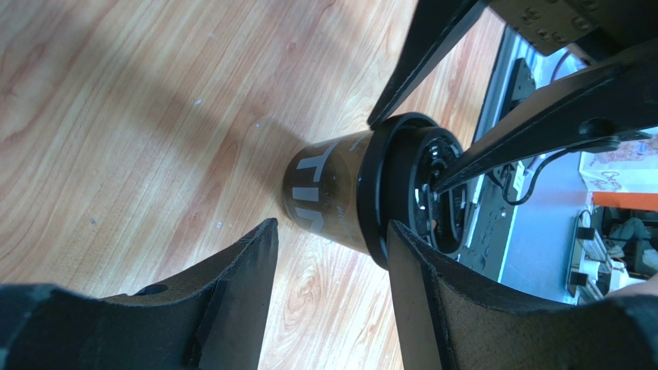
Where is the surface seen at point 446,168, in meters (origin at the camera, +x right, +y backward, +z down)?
(0.058, -0.170, -0.010)

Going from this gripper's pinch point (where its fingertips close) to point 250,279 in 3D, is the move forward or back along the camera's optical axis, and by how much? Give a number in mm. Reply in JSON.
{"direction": "back", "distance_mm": 50}

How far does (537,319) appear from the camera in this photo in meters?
0.04

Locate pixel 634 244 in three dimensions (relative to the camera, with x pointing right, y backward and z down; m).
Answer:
(3.563, -3.910, 0.671)

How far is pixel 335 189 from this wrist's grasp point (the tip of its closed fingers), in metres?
0.03

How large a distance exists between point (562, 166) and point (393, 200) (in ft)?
2.20

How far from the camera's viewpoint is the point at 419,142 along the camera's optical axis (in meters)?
0.16

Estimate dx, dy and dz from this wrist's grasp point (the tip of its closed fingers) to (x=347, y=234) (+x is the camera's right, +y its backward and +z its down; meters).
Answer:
(0.008, -0.026, 0.005)

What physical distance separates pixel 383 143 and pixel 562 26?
0.08m

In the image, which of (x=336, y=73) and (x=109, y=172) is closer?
(x=109, y=172)

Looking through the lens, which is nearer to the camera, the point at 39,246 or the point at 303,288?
the point at 39,246

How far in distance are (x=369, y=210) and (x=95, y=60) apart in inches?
6.01

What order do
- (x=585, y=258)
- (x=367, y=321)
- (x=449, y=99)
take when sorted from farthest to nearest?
(x=585, y=258) → (x=449, y=99) → (x=367, y=321)

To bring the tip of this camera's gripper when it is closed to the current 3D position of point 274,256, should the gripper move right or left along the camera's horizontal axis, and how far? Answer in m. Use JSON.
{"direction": "left", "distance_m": 0.024}

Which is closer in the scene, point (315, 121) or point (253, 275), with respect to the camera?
point (253, 275)

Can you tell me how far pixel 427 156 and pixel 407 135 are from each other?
15mm

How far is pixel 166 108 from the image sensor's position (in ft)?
0.60

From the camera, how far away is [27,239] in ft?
0.49

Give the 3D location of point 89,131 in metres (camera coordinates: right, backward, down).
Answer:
(-0.120, -0.162, -0.028)

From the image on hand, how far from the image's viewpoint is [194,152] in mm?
195

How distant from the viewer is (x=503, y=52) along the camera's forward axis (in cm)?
47.1

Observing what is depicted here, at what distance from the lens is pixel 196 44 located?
19.4cm

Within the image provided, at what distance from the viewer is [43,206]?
0.15 m

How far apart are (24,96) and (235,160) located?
102 mm

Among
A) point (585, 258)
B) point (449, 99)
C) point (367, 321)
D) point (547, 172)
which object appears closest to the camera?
point (367, 321)

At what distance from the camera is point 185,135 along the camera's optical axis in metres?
0.19

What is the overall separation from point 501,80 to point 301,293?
40.2cm
